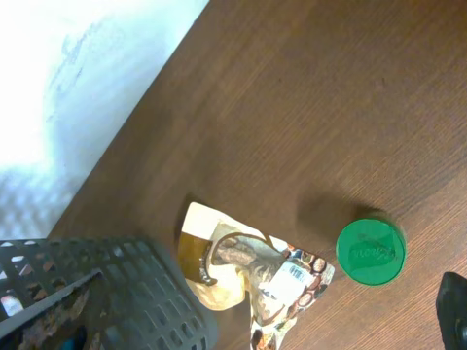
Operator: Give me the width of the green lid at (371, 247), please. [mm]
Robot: 65 mm, roughly.
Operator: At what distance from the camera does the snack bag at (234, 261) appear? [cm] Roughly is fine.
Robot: Its depth is about 42 cm.
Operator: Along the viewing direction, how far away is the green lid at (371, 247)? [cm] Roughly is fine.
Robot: Close to 31 cm.
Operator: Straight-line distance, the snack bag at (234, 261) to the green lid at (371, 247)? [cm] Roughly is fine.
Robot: Close to 19 cm.
